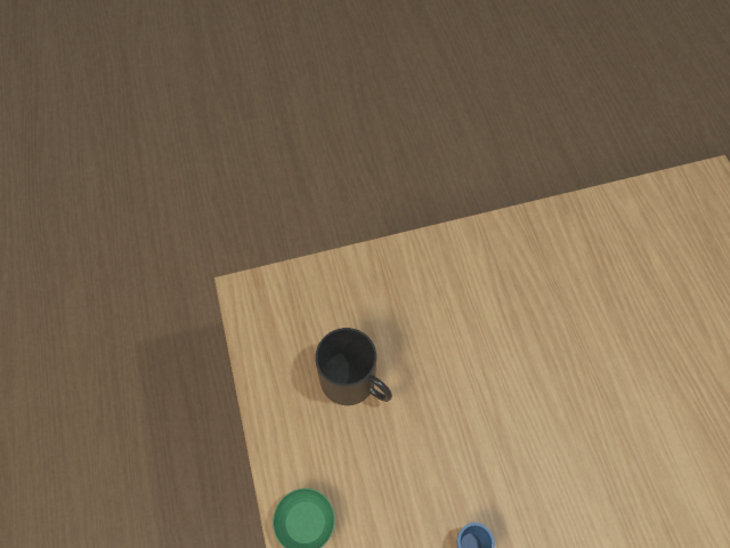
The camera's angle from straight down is 26°.
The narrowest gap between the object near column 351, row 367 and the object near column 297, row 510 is 13.0 cm.
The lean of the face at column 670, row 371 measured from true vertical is 90°.
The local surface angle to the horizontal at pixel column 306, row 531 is 0°.
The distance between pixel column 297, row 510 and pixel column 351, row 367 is 22.2 cm.
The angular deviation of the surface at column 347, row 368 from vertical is 90°.
